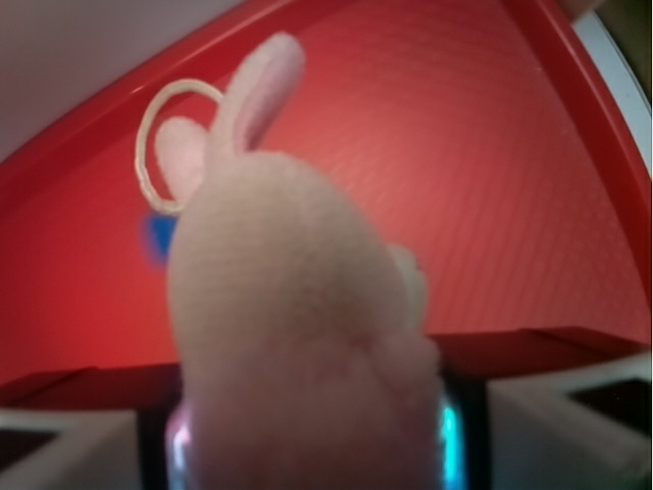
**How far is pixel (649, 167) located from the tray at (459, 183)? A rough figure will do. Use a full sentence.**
Between pixel (649, 167) and the tray at (459, 183), the distance is 4 inches.

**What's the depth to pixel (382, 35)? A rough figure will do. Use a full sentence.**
Pixel (382, 35) sits 7 inches from the camera.

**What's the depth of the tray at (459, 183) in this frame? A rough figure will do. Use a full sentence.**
Looking through the camera, the tray at (459, 183) is about 7 inches away.

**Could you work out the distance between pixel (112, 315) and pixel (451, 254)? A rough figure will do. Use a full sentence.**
From pixel (112, 315) to pixel (451, 254) it is 8 inches.

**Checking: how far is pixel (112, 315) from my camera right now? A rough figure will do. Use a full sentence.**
Pixel (112, 315) lies at roughly 8 inches from the camera.

